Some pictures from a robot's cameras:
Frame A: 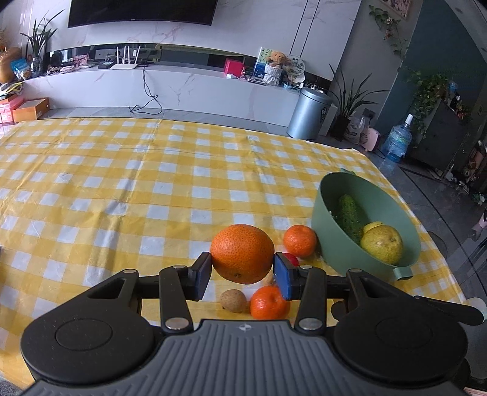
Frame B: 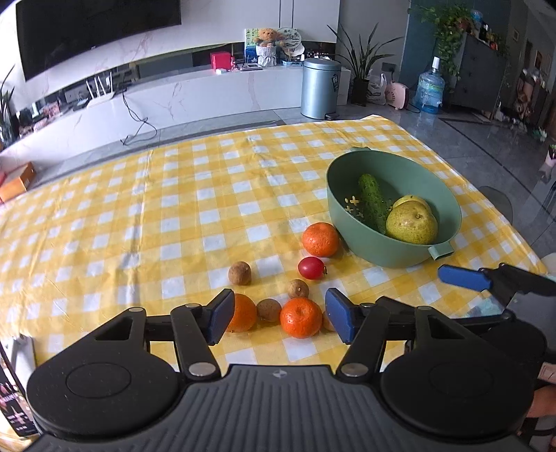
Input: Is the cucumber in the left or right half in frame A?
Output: Right
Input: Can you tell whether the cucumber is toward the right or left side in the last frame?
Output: Right
